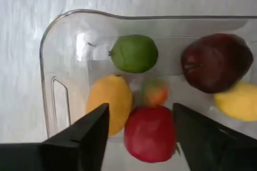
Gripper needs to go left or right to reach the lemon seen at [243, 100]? right
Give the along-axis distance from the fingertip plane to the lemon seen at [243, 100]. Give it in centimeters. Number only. 7.9
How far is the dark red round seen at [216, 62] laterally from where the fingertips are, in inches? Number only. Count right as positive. 3.3
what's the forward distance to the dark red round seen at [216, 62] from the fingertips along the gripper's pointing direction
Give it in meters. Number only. 0.069
